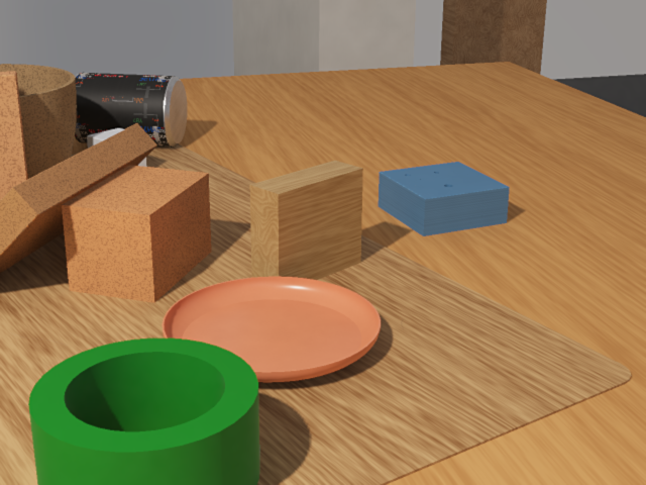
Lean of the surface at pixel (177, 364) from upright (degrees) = 0
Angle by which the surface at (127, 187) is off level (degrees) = 0
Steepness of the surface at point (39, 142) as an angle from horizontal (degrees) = 81
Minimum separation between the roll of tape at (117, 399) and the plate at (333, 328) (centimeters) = 3
